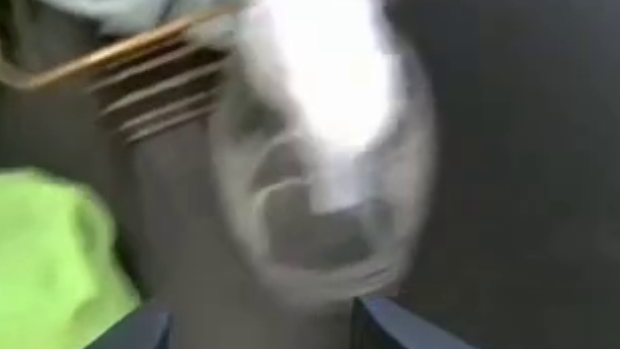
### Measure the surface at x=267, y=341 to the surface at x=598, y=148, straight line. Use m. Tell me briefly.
~0.209m

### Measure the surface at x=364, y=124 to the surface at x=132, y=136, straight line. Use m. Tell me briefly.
~0.305m

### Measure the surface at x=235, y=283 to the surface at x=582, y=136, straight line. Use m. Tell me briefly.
~0.208m

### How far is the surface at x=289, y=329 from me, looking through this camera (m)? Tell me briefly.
Depth: 0.354m.

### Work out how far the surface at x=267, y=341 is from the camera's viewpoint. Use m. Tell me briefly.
Depth: 0.353m.

